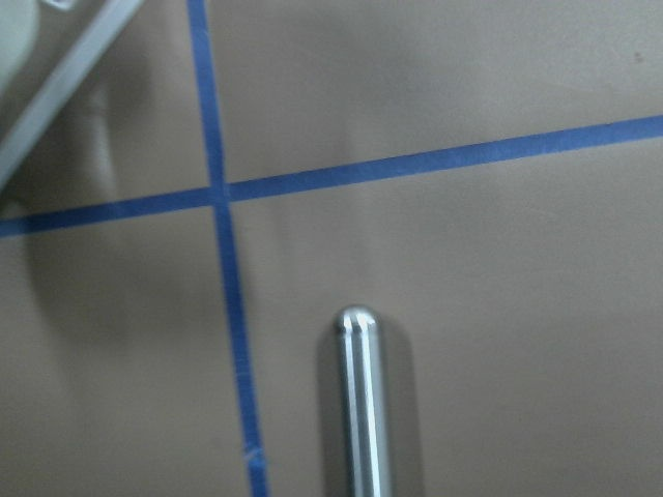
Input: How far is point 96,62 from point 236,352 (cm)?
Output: About 17.2 cm.
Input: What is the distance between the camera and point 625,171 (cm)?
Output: About 21.6 cm.
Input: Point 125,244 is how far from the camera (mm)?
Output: About 255 mm.
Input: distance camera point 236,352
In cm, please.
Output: About 24.6 cm.
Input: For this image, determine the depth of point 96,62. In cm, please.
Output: About 25.7 cm.
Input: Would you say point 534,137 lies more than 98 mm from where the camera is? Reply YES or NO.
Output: YES.
